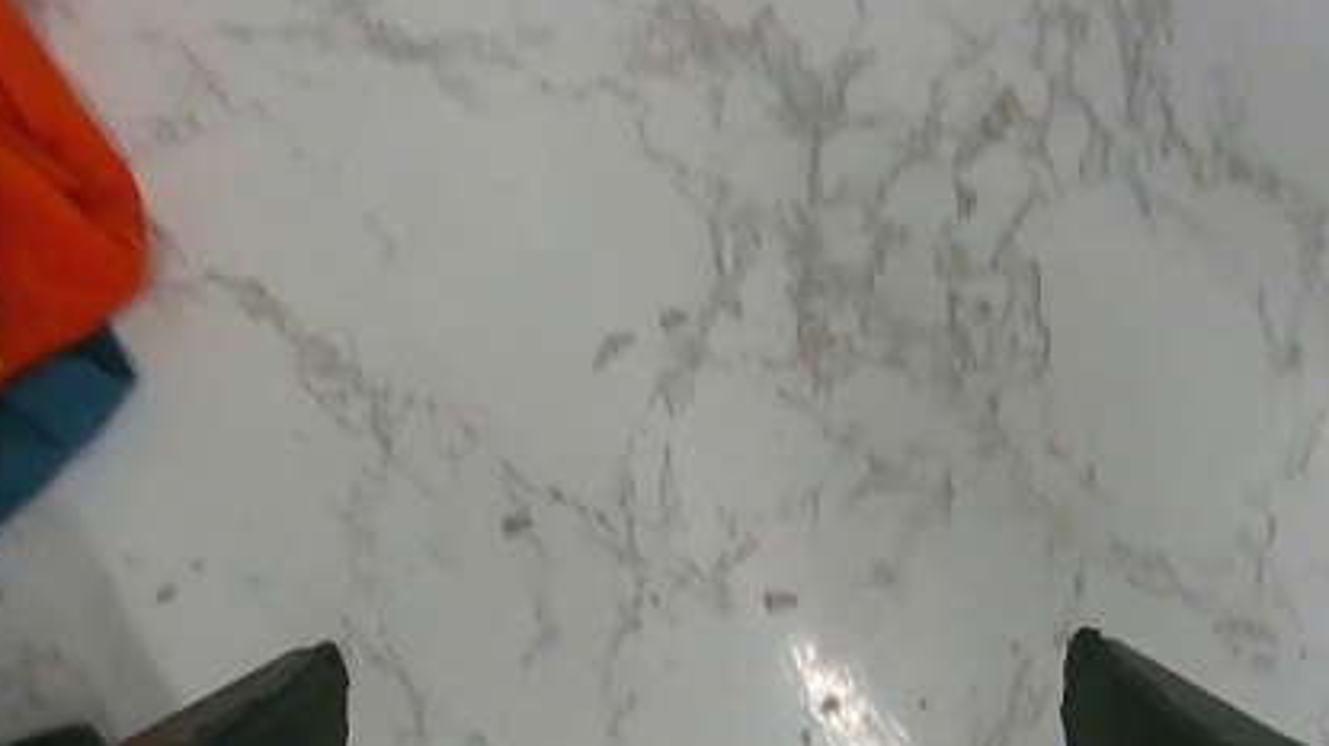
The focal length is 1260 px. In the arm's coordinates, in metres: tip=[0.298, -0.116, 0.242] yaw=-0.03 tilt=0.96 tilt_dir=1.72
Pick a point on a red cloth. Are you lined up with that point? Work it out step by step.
Red cloth: pixel (30, 171)
Where the gripper would land if it went straight down: (891, 617)
Offset right in the image ≈ -0.262 m
Offset up in the image ≈ 0.139 m
Image right, in the arm's axes = (cos(yaw), sin(yaw)) = (cos(-0.03), sin(-0.03)) = (1.000, -0.030)
Image up, in the arm's axes = (-sin(yaw), cos(yaw)) = (0.030, 1.000)
Move = offset right · image right + offset up · image up = -0.262 · (1.000, -0.030) + 0.139 · (0.030, 1.000) = (-0.258, 0.147) m
Target = tip + move = (0.298, -0.116) + (-0.258, 0.147) = (0.040, 0.031) m
Length of the move = √((-0.258)² + 0.147²) = 0.297 m
Lined up (within 0.02 m)? 0.297 ≥ 0.02, so no
